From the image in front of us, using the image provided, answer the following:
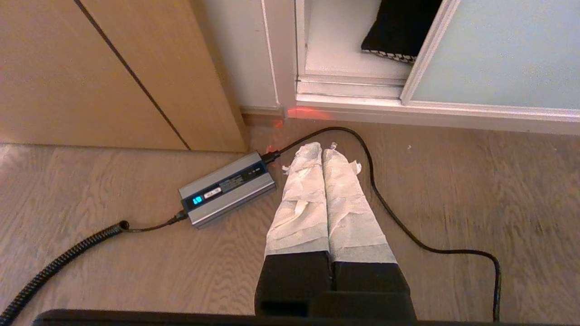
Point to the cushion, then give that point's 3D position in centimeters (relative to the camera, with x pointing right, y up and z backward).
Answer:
(398, 27), at (30.1, 38.7, -81.1)

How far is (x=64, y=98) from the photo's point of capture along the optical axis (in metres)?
0.63

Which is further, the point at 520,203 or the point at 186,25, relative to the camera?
the point at 520,203

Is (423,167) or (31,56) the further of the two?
(423,167)

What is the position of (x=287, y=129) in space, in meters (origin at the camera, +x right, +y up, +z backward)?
(-0.008, 0.111, -0.869)

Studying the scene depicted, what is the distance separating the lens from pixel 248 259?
2.369ft

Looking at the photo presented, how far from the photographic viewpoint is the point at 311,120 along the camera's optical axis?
0.88 meters

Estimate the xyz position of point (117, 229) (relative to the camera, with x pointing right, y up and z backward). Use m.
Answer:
(-0.432, -0.156, -0.733)

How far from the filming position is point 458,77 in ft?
2.27

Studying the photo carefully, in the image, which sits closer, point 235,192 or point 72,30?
point 72,30

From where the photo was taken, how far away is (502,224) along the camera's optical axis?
2.385 ft

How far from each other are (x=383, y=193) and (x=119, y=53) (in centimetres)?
65.9

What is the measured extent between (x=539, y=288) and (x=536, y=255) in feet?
0.25

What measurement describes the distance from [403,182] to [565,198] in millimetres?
405

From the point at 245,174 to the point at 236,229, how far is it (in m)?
0.14

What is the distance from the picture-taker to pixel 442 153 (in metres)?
0.81

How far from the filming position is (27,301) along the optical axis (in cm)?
70.3

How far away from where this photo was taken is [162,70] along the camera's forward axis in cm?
53.5
